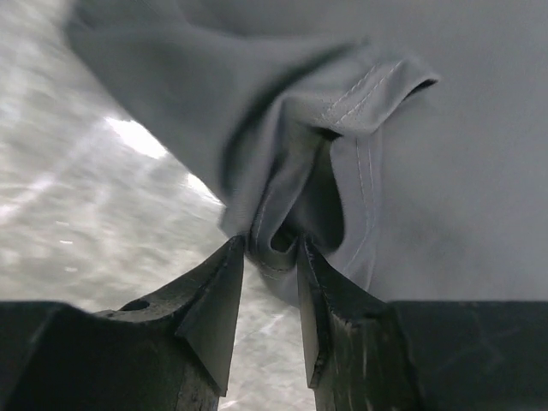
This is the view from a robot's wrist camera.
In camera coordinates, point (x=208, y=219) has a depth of 17.3 centimeters.
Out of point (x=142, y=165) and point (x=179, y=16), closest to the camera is point (x=179, y=16).
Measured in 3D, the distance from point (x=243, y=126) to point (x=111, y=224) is 9.4 centimeters.
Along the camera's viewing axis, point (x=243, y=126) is 13.8 centimeters out.
